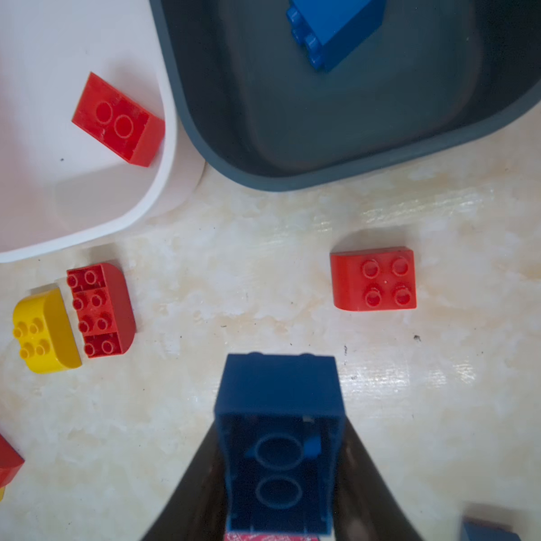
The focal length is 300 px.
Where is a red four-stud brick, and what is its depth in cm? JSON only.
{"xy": [373, 279], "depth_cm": 17.5}
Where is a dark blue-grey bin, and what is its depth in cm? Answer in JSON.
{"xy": [215, 154], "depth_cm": 13.5}
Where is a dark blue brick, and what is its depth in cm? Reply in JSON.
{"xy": [279, 407], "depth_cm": 6.8}
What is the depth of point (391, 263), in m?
0.171
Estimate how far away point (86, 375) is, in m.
0.254
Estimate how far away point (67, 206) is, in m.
0.228
